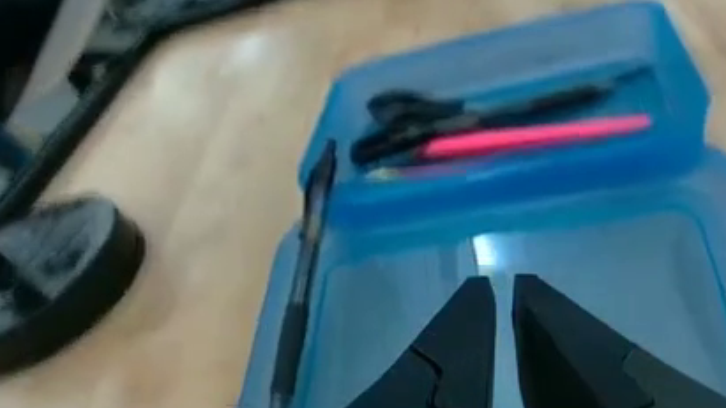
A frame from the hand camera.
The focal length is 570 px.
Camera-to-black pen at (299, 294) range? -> About 11.2 in.
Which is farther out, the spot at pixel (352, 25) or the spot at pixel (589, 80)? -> The spot at pixel (352, 25).
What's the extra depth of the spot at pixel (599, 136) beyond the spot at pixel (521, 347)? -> About 7.8 in.
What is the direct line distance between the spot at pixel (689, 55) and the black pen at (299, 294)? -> About 9.9 in.
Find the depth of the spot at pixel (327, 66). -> About 19.5 in.
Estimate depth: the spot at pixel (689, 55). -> About 11.9 in.
